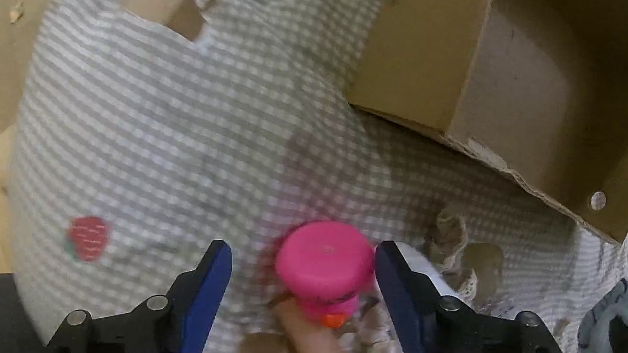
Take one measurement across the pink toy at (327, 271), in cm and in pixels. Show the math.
True size ~ 3.9 cm
Endpoints: (281, 245), (361, 290)
Apparent size = sqrt((361 - 281)**2 + (290 - 245)**2) = 92 px
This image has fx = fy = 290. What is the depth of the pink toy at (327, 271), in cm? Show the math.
Depth = focal length * true size / apparent size = 290 * 3.9 / 92 = 12.3 cm
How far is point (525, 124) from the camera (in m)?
0.191
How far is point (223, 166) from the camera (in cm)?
13.8
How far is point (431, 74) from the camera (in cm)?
9.1
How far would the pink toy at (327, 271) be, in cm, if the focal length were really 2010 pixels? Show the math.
Depth = focal length * true size / apparent size = 2010 * 3.9 / 92 = 85.2 cm
